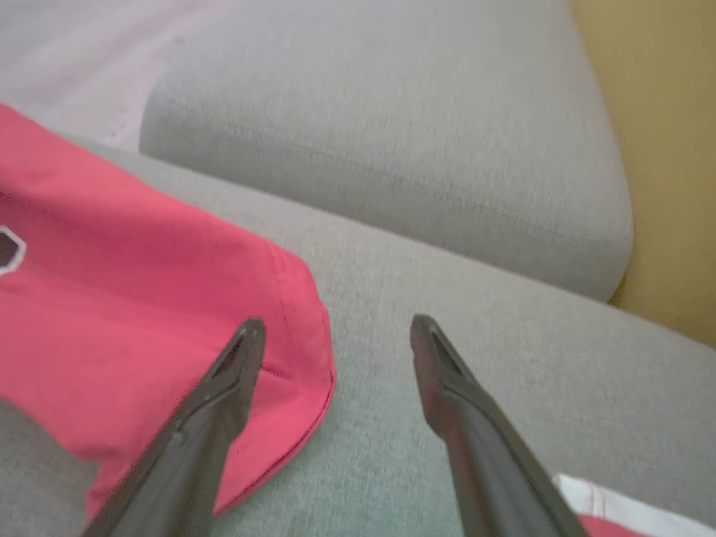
(1) Say the depth of pixel (476, 83).
Solution: 47 centimetres.
(2) Say the depth of the garment located at (77, 312).
Solution: 14 centimetres.
(3) Say the depth of pixel (100, 43).
Solution: 105 centimetres.
(4) Say the depth of pixel (439, 120).
Solution: 41 centimetres.
(5) Say the depth of pixel (590, 390).
Solution: 23 centimetres.
(6) Say the depth of pixel (286, 53).
Solution: 44 centimetres.
